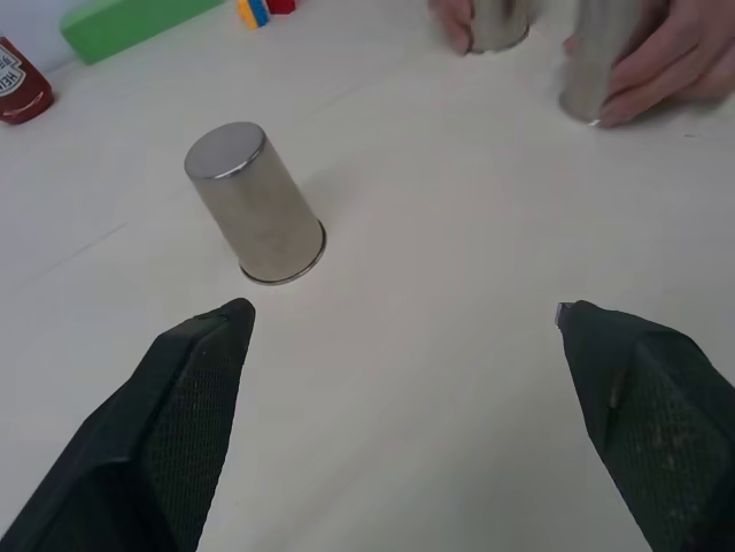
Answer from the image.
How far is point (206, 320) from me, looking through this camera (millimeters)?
Looks like 85 mm.

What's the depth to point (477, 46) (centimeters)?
Estimated at 34.9 cm.

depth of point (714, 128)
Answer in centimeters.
I'd say 25.4 cm.

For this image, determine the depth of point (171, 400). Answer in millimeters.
Point (171, 400) sits about 63 mm away.

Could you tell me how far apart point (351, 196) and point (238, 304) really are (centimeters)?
That's roughly 20.5 cm.

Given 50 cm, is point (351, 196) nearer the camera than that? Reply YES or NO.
YES

